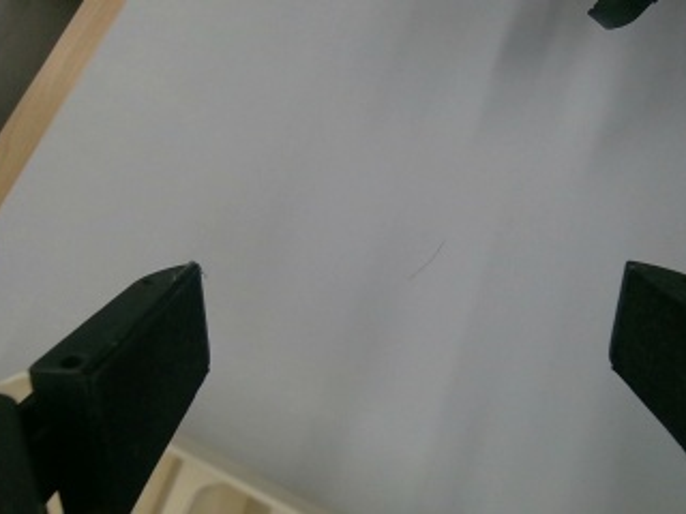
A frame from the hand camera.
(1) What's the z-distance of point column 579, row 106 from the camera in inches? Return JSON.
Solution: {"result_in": 10.5}
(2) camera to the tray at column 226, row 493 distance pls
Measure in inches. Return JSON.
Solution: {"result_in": 9.3}
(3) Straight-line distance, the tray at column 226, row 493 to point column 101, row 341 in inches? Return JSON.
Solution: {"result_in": 7.9}
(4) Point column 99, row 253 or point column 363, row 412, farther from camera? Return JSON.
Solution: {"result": "point column 99, row 253"}
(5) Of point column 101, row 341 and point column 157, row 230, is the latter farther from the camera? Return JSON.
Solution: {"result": true}
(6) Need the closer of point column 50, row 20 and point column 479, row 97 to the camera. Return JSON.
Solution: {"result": "point column 479, row 97"}
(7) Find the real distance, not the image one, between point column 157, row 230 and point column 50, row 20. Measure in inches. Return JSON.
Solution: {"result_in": 56.9}
